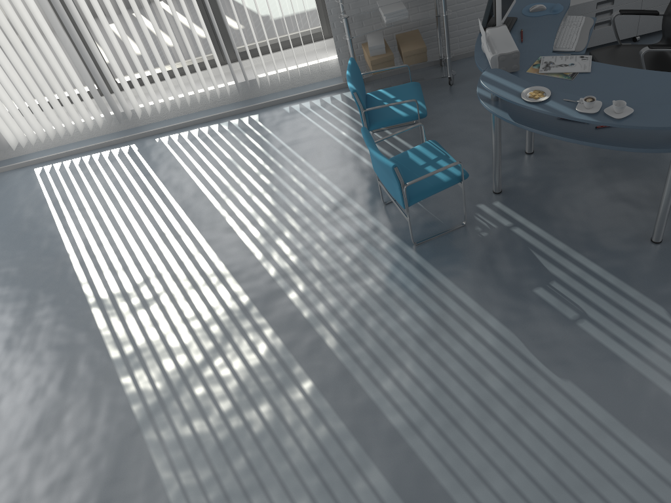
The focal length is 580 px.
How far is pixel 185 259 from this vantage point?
4.31m

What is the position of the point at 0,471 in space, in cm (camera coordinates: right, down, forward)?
(-195, 128, 337)

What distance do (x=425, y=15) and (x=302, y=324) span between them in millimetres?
2777

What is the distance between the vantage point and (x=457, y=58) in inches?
214

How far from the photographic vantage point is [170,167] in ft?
17.1

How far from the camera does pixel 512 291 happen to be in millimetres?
3487

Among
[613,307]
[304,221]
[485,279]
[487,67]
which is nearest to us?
[613,307]

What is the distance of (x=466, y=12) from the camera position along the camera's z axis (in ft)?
16.9

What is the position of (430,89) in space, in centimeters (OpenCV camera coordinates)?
(85, -145, 519)

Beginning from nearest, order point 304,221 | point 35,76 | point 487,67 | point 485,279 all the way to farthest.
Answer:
point 485,279, point 487,67, point 304,221, point 35,76

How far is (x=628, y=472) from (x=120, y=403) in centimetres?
279

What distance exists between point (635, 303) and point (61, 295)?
3871 mm

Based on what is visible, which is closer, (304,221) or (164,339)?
(164,339)

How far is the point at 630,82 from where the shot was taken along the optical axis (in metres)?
3.40

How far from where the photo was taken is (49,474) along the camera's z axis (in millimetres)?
3290

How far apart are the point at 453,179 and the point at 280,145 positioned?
6.31ft

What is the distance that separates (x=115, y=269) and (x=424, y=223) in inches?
92.0

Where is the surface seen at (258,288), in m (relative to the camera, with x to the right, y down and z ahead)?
(-0.52, 0.25, 3.95)

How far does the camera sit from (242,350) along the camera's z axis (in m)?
3.61

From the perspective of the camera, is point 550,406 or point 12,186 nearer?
point 550,406

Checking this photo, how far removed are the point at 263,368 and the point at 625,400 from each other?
6.44ft

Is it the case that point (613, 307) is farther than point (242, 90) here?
No

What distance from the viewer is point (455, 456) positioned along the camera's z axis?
2874mm
